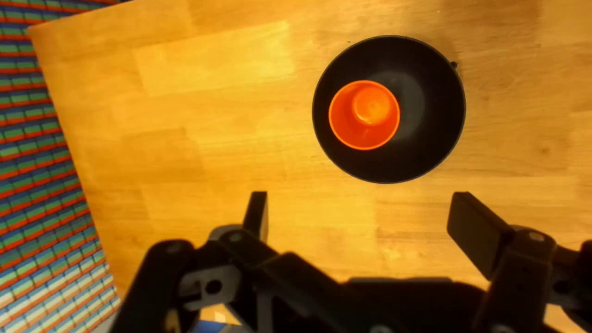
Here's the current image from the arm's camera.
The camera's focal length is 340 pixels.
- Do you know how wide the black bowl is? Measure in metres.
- 0.172 meters or so.
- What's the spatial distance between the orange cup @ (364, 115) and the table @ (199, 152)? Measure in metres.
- They're about 0.282 meters apart.
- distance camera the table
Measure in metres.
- The depth is 0.570 meters.
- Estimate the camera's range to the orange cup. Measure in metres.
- The orange cup sits about 0.461 meters away.
